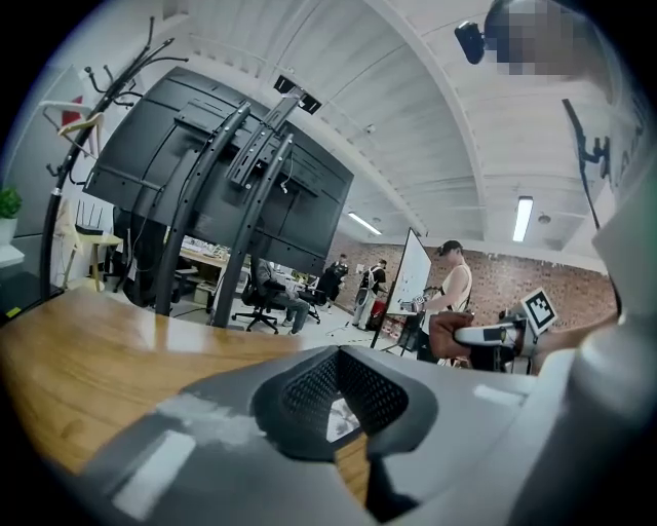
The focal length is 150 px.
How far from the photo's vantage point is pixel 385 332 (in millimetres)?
3230

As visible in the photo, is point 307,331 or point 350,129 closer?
point 350,129

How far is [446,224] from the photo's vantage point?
2870mm

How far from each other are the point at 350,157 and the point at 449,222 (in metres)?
2.428

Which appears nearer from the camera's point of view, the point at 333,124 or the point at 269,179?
the point at 269,179

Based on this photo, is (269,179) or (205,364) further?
(269,179)

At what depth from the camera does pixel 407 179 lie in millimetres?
2173

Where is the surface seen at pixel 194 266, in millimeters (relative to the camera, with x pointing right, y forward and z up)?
(-2586, 2401, 1)

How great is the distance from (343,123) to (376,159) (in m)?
0.728

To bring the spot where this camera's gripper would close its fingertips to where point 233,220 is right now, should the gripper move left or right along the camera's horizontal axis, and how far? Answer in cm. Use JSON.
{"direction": "left", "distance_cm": 36.7}

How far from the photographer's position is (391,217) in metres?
3.520

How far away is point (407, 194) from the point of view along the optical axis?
257.3cm

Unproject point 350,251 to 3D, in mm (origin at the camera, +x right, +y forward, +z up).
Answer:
(673, 5109, 515)

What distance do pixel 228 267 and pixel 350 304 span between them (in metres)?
4.243

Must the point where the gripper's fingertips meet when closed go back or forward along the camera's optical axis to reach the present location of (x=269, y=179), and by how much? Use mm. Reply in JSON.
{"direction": "forward", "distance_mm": 371}

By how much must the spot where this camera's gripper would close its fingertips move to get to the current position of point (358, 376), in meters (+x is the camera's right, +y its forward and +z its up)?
(0.009, -0.031, -0.011)

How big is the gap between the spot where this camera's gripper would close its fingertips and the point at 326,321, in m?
3.276

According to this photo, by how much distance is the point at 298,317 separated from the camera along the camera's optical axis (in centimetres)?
196.5

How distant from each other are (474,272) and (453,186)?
1.818m

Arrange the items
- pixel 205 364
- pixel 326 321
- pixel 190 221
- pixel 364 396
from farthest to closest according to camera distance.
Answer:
1. pixel 326 321
2. pixel 190 221
3. pixel 205 364
4. pixel 364 396

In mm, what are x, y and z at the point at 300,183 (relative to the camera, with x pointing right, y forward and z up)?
(-125, 593, 347)

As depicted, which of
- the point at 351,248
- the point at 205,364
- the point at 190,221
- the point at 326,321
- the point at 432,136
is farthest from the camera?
the point at 351,248

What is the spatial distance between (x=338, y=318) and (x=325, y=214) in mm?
3264

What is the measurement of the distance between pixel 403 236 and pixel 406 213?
3.538 feet

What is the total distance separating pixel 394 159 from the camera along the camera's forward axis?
1885mm

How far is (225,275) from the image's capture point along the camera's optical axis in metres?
0.453

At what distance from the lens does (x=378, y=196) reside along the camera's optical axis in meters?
2.917
